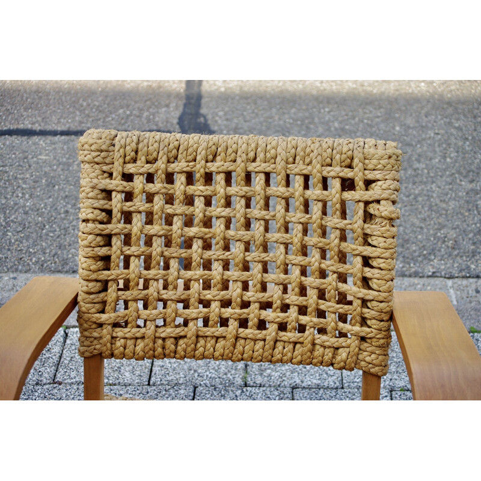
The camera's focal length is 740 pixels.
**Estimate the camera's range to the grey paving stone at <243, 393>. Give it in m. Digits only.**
1.80

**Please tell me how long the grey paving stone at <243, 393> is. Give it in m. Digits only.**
0.23

